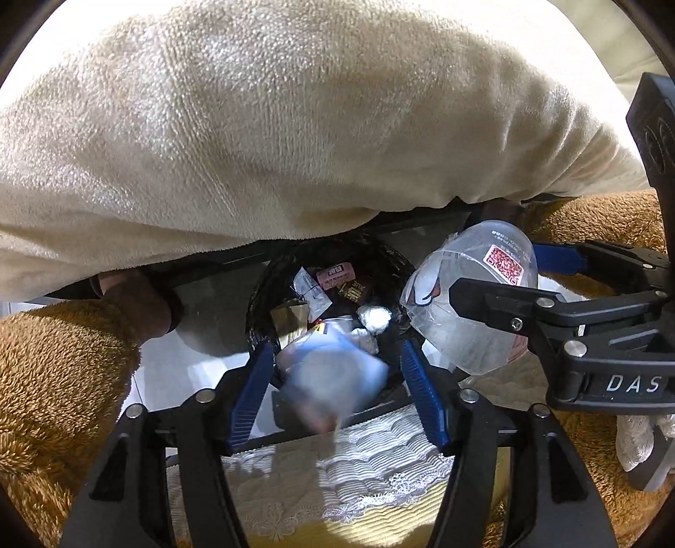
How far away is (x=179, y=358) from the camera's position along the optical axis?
1.355ft

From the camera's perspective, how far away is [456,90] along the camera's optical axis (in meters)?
0.070

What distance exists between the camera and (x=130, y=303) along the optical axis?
24.1 cm

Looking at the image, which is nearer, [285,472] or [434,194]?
[434,194]

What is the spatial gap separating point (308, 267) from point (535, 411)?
40.5 cm

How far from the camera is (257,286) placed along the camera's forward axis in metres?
0.318

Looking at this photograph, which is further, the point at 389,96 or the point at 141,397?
the point at 141,397

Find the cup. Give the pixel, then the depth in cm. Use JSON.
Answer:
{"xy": [468, 340], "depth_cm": 11.4}

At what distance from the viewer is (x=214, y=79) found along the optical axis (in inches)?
1.83

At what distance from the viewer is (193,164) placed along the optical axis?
68 millimetres

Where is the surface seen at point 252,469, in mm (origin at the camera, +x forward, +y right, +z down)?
(242, -105, 228)

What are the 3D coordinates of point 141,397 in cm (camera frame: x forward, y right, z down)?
(38.3, -41.0, 23.9)

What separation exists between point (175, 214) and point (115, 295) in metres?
0.226

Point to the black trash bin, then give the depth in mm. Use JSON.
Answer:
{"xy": [262, 304], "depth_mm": 337}

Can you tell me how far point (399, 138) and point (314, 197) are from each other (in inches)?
1.96

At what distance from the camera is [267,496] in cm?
19.0

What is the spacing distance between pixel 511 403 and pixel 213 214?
378mm

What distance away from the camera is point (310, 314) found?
427 mm

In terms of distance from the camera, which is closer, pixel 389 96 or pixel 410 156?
pixel 389 96
